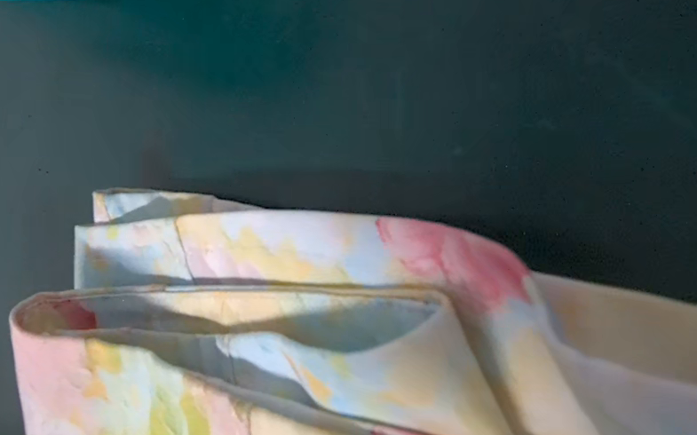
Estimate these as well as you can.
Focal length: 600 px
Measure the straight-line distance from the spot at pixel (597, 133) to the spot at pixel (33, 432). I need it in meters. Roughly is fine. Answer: About 0.19 meters.
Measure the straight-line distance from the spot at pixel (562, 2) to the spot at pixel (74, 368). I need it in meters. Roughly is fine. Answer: About 0.16 meters.
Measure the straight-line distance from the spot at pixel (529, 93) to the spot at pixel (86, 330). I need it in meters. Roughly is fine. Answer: About 0.14 meters.
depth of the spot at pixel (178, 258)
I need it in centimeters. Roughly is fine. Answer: About 18 centimeters.
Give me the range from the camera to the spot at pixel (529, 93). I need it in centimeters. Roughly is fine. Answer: About 12 centimeters.
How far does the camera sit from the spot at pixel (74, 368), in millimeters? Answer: About 177 millimeters.
